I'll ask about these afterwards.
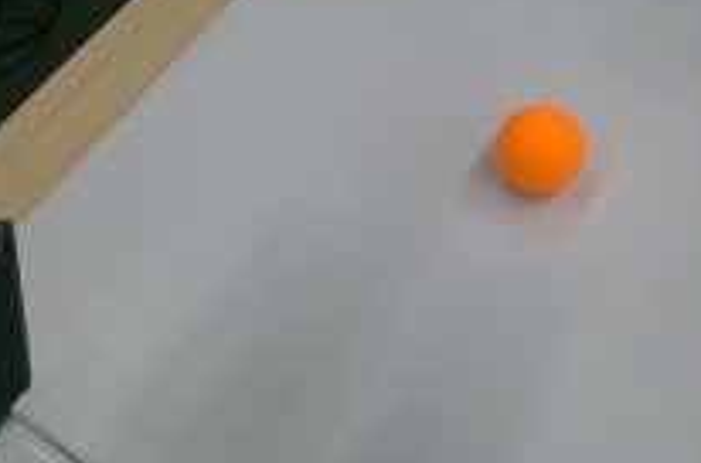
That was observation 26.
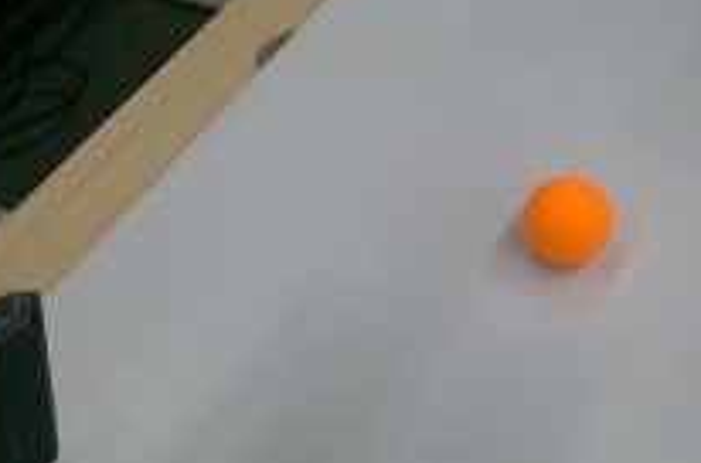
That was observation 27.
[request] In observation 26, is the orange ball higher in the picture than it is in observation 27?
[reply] yes
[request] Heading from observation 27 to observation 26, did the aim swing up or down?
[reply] down
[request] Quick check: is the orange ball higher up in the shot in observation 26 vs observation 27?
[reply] yes
